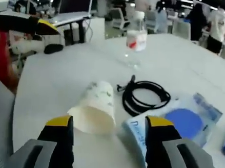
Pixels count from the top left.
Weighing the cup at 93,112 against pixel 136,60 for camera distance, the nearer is the cup at 93,112.
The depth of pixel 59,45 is 17.2 inches.
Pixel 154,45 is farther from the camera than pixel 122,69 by 8.3 inches.
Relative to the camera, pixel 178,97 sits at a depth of 9.2 inches.
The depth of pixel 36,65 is 13.0 inches.
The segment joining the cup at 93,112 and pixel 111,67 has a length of 8.6 inches.
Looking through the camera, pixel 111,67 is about 13.2 inches away.
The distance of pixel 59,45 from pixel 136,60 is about 13.8 inches.
